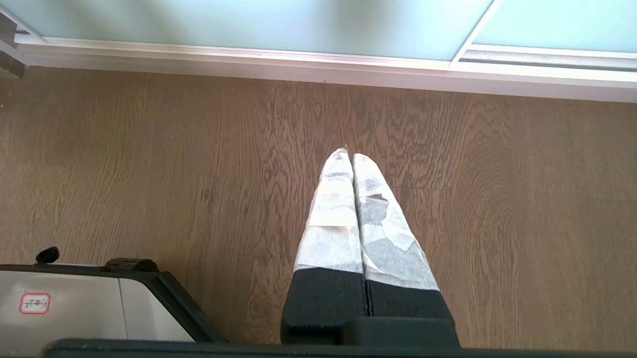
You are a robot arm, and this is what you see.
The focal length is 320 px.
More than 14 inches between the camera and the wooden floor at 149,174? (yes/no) Yes
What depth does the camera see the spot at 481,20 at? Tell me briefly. Looks like 19.4 inches.
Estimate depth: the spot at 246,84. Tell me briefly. Its depth is about 27.1 inches.
